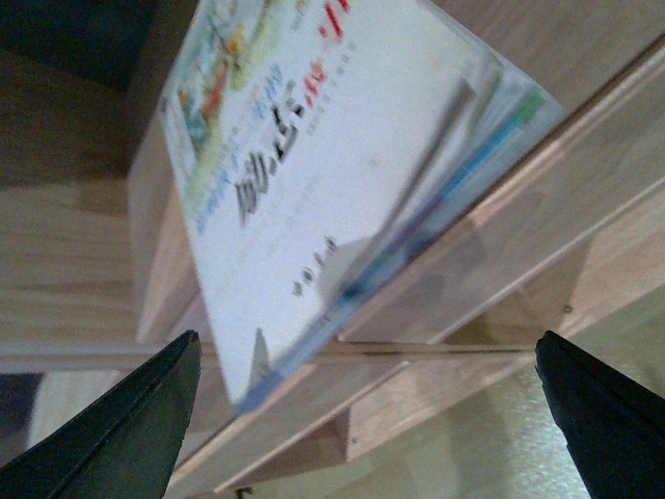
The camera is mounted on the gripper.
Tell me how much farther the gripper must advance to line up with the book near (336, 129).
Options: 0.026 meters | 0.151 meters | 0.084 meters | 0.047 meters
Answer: 0.047 meters
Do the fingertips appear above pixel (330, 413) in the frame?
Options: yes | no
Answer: yes
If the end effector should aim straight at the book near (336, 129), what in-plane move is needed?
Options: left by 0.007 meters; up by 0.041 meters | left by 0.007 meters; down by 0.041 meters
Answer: left by 0.007 meters; up by 0.041 meters
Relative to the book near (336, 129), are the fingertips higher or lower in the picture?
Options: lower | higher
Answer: lower
